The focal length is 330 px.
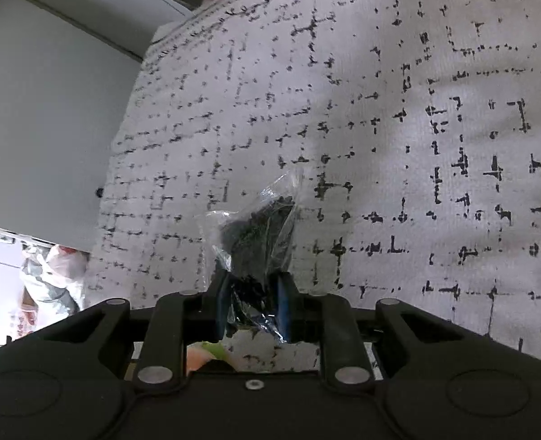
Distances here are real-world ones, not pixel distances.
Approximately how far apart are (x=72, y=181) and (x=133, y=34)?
2.142 ft

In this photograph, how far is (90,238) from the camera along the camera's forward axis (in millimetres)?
1246

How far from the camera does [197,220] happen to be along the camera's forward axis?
299 millimetres

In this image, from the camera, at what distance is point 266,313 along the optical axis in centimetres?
12.5

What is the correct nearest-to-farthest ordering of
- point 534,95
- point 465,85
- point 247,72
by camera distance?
point 534,95 → point 465,85 → point 247,72

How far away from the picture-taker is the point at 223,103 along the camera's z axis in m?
0.306

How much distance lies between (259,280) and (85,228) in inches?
52.25

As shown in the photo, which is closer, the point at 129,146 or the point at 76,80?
the point at 129,146

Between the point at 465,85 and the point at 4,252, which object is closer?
the point at 465,85

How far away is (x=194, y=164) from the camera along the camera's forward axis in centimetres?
31.6

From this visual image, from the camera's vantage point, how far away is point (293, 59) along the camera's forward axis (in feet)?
0.850

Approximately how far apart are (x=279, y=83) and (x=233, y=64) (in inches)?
2.92

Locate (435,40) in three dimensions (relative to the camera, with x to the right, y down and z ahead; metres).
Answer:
(0.111, -0.116, 0.179)

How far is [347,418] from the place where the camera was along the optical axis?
0.048 metres

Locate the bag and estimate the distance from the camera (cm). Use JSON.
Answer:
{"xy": [258, 234], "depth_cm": 12.5}

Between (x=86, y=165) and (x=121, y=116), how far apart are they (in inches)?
10.70

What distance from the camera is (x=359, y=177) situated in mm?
204

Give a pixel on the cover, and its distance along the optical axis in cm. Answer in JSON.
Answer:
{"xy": [425, 125], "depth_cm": 17.9}

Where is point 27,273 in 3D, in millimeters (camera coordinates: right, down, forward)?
(-1076, 261, 1204)

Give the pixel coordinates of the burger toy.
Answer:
[202, 353]
